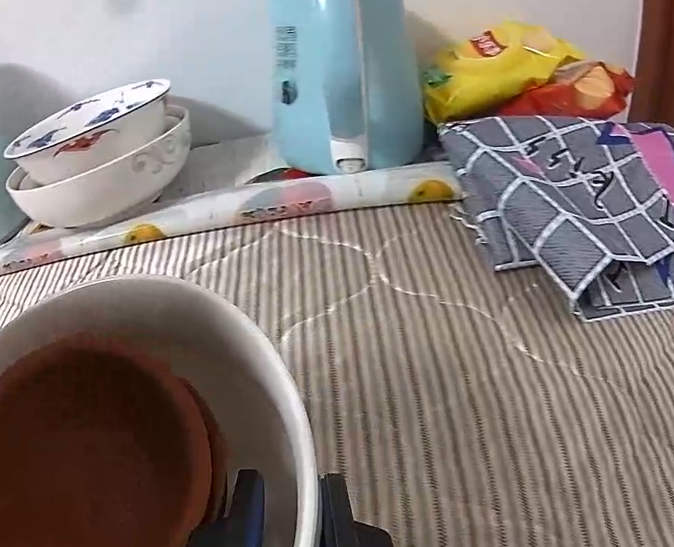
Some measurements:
I'd like to know which is nearer the camera: the spot at (546, 397) or the brown clay bowl at (85, 465).
The brown clay bowl at (85, 465)
From the camera's point of view, which is nearer: the spot at (607, 225) or the striped tabletop at (551, 418)?
The striped tabletop at (551, 418)
The spot at (72, 492) or the spot at (255, 179), farther from camera?
The spot at (255, 179)
Distance from camera: which is greater, the spot at (358, 418) or the spot at (657, 243)?
The spot at (657, 243)
